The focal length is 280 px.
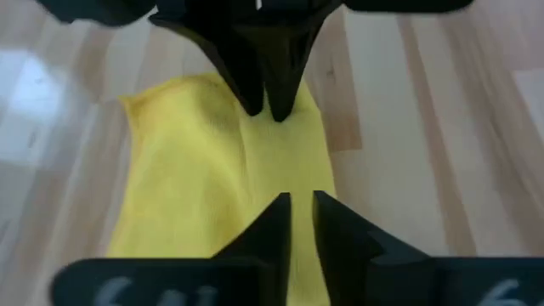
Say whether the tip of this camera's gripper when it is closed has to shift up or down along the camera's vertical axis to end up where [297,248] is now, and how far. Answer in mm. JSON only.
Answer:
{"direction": "down", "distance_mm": 30}

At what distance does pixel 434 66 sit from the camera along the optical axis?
17.4 cm

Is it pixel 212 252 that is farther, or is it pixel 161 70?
pixel 161 70

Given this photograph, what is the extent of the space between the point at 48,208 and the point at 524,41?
0.350 metres

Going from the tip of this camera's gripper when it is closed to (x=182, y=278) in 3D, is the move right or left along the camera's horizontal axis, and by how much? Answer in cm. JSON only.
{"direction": "left", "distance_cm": 2.2}

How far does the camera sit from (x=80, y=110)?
0.815ft

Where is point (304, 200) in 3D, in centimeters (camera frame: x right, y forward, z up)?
(1.7, 15.8, -2.5)

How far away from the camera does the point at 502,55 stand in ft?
0.541

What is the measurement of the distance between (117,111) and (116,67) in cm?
5.3

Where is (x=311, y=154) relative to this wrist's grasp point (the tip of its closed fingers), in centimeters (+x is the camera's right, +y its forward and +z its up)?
(1.2, 5.8, 2.0)

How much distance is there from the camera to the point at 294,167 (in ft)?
0.548

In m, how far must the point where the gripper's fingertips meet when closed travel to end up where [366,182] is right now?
0.064

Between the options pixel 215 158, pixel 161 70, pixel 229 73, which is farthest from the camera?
pixel 161 70

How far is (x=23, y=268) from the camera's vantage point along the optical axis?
199 millimetres

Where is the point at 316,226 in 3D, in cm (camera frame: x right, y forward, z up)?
(1.5, 9.5, -2.4)

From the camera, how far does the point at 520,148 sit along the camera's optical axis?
144mm

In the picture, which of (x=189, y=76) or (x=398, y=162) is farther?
(x=189, y=76)

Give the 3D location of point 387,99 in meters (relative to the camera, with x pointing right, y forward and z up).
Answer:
(0.071, 0.173, 0.036)

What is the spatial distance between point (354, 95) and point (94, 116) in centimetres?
21.8

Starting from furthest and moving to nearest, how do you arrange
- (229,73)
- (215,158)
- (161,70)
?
1. (161,70)
2. (215,158)
3. (229,73)

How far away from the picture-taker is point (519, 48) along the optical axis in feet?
0.537

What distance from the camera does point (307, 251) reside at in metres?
0.144

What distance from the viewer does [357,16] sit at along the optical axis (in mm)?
206

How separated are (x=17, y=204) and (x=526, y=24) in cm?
39.2

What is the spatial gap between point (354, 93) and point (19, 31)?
413mm

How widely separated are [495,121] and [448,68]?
0.043 m

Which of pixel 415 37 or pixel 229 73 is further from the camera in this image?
pixel 415 37
